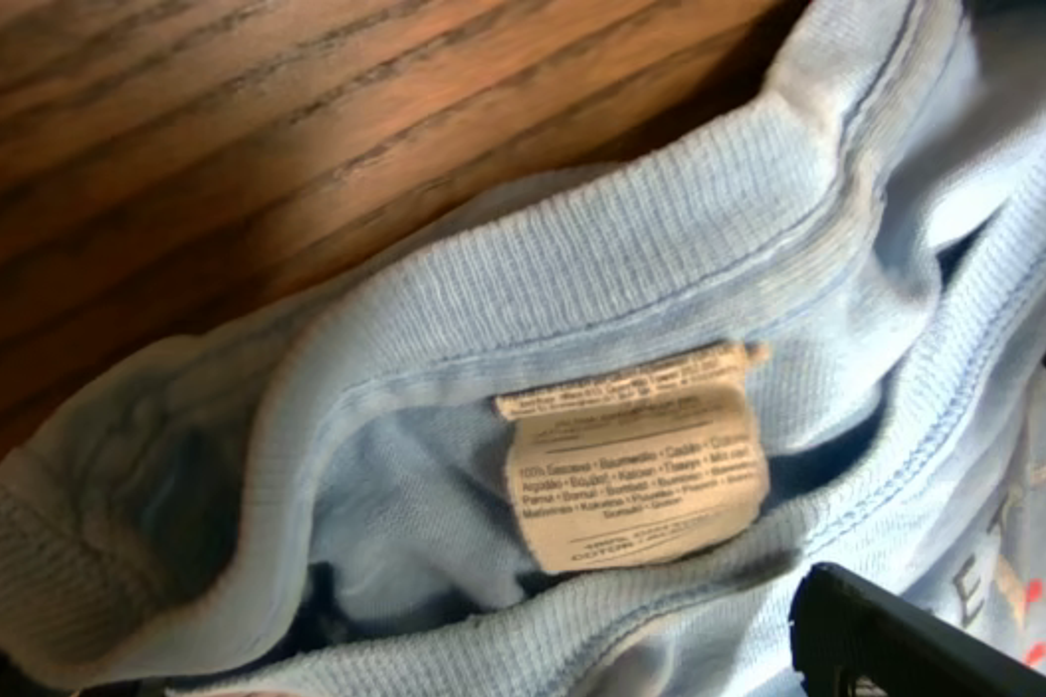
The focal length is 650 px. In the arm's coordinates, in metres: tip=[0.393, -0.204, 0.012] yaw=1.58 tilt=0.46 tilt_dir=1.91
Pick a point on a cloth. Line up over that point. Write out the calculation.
Cloth: pixel (264, 543)
Where the gripper would land: (487, 585)
Gap right in the image ~ -0.030 m
Gap up in the image ~ 0.015 m
Image right, in the arm's axes = (cos(yaw), sin(yaw)) = (cos(1.58), sin(1.58)) = (-0.009, 1.000)
Image up, in the arm's axes = (-sin(yaw), cos(yaw)) = (-1.000, -0.009)
Move = gap right * image right + gap up * image up = -0.030 * (-0.009, 1.000) + 0.015 * (-1.000, -0.009) = (-0.015, -0.030) m
New position = tip + move = (0.393, -0.204) + (-0.015, -0.030) = (0.378, -0.234) m
Distance to move = sqrt((-0.015)**2 + (-0.030)**2) = 0.034 m
Lined up before the move (within 0.02 m)? 0.034 >= 0.02, so no
